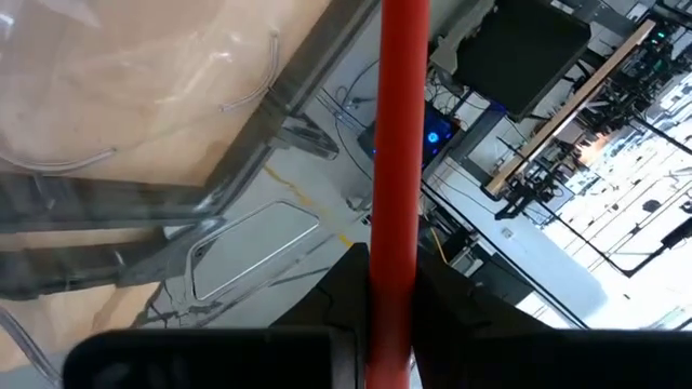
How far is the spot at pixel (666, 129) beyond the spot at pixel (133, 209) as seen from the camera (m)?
~2.13 m

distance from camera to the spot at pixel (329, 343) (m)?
~0.03 m

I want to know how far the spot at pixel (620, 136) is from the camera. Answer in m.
~2.42 m

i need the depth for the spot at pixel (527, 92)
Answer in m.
~1.83 m

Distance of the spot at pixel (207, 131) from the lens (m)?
~0.22 m

